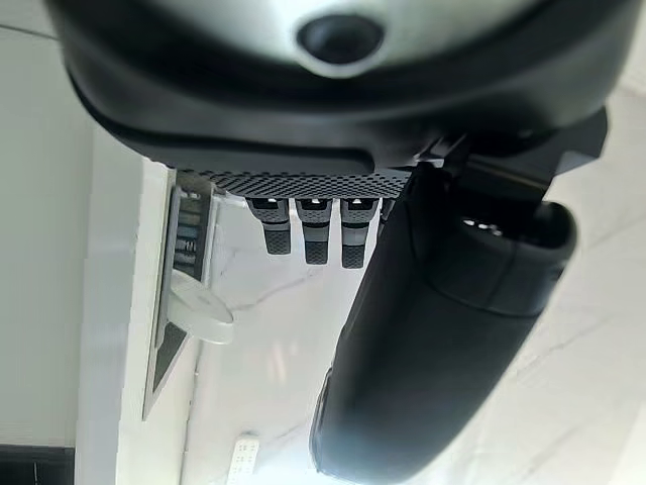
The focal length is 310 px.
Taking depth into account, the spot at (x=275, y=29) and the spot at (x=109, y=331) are 29.4 cm apart.
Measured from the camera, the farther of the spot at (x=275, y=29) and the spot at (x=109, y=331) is the spot at (x=109, y=331).
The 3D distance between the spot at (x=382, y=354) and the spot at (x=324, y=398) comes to 3.1 cm.
